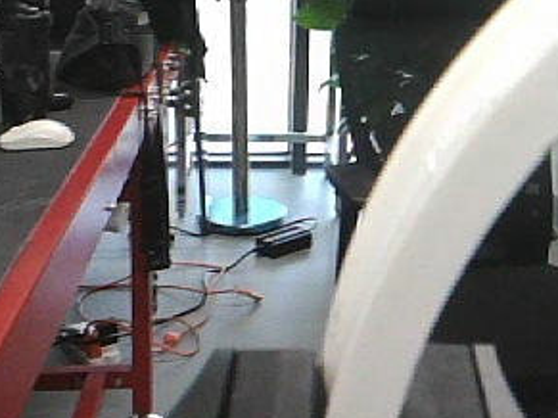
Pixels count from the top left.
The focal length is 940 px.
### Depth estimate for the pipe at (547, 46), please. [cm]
7.5 cm

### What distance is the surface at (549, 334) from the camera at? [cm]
165.7 cm

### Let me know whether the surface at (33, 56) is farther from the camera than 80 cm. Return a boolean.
true

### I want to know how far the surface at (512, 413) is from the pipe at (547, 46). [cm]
3.9 cm

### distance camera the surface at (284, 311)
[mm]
2601 mm

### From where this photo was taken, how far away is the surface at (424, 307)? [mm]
81 mm

